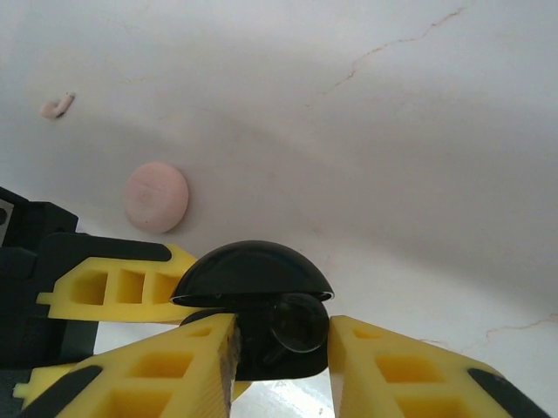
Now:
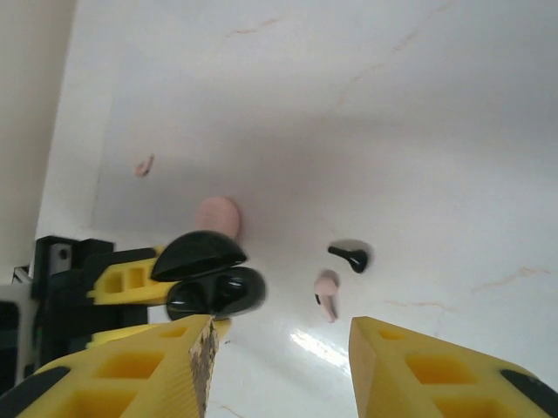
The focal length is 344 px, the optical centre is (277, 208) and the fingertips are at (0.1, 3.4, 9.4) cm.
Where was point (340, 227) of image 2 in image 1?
[327, 228]
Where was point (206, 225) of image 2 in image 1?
[143, 198]
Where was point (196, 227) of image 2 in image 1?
[130, 199]
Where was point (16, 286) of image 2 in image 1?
out of view
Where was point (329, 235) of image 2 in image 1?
[310, 236]
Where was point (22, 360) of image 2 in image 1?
out of view
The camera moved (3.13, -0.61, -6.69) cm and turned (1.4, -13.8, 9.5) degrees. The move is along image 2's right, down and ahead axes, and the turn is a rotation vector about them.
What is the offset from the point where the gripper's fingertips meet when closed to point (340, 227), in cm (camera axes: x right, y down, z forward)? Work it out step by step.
Match in image 1: (327, 228)
Lens distortion: small
With the camera's turn undone = (327, 228) rotated by (-1.4, 13.8, -9.5) degrees = (420, 222)
Shift in x = 420 - 340 = 80 px
Pixels from centre = 420 - 277 = 143 px
Depth = (focal length * move right - pixels from centre * move ahead) / shift = (344 * 3.13 - 143 * (-6.69)) / 80 = (1076.72 - (-956.67)) / 80 = 2033.39 / 80 = 25.4 cm
Right of the camera = (x - centre x) * depth / focal length = (340 - 277) * 25.4 / 344 = 4.7 cm
Down from the camera = (y - centre y) * depth / focal length = (227 - 208) * 25.4 / 344 = 1.4 cm
From the fingertips = (right, down, depth) - fingertips = (4.7, 1.4, 25.4) - (0.1, 3.4, 9.4) = (4.6, -2.0, 16.0) cm
Between the fingers? no
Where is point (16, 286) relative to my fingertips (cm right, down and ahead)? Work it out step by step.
Match in image 1: out of view, so can't triangulate
Depth: about 17.4 cm
Right of the camera: about -13.4 cm
Down from the camera: about 4.0 cm
From the fingertips = (right, down, depth) - fingertips = (-13.4, 4.0, 17.4) - (0.1, 3.4, 9.4) = (-13.5, 0.6, 8.0) cm
Between the fingers? no
